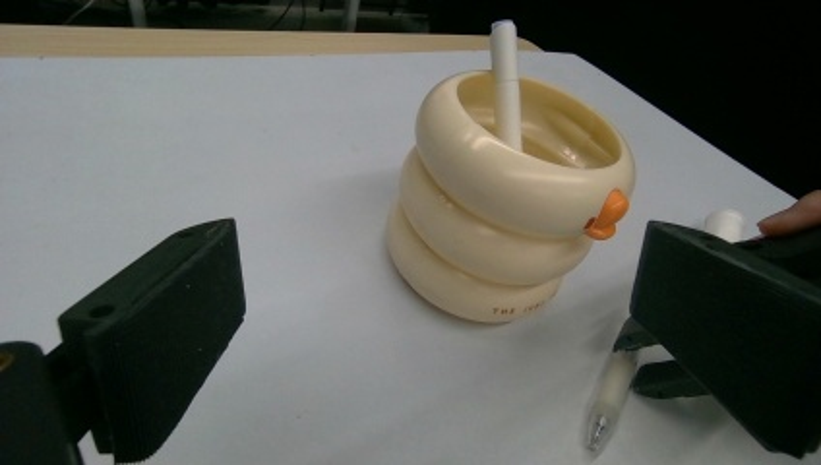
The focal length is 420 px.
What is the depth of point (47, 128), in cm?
24.5
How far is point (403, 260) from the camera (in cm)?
21.6
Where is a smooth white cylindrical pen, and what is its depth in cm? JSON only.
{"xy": [502, 28], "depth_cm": 19.4}
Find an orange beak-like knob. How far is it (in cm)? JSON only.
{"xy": [599, 227], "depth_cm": 16.9}
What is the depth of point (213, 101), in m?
0.304
